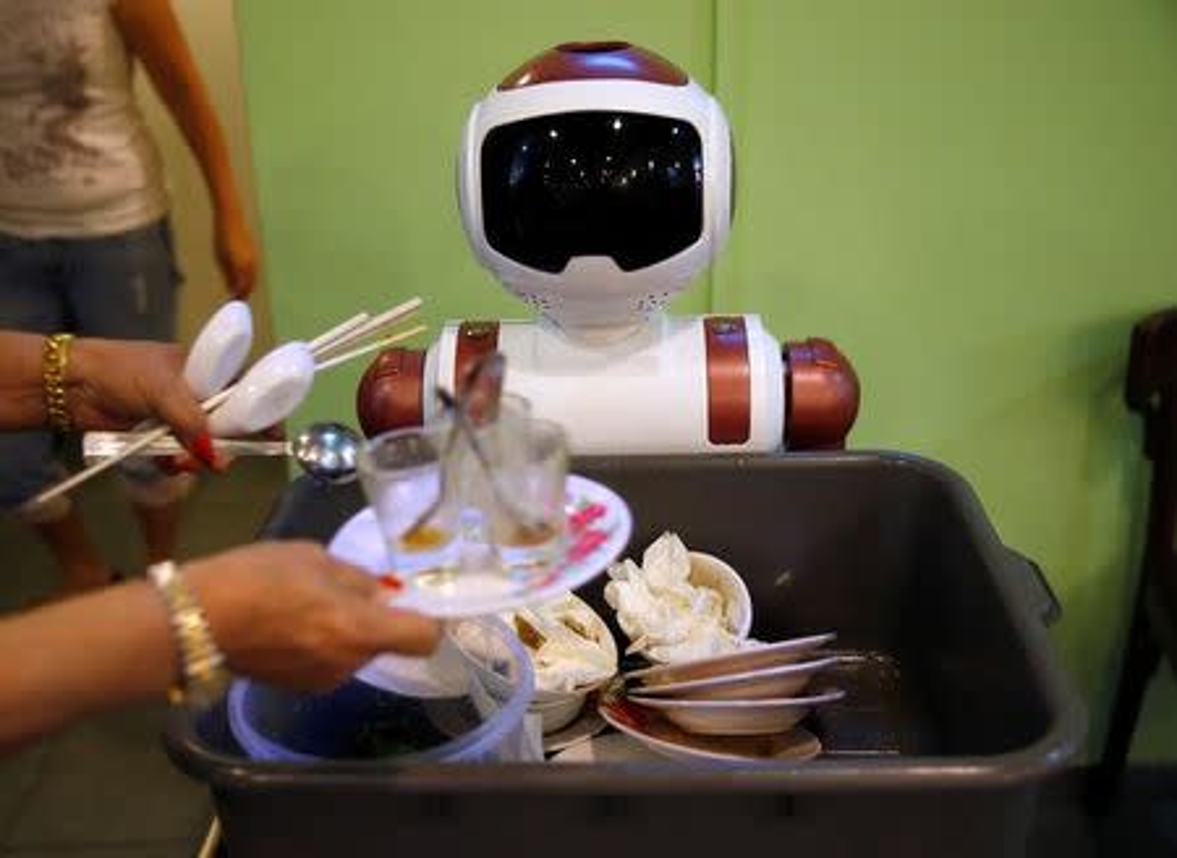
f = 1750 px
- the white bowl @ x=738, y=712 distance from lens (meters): 1.101
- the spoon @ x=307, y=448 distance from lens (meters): 1.142
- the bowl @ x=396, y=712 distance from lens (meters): 1.146
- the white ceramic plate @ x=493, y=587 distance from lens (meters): 0.914
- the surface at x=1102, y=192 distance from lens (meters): 1.574
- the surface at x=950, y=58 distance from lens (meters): 1.528
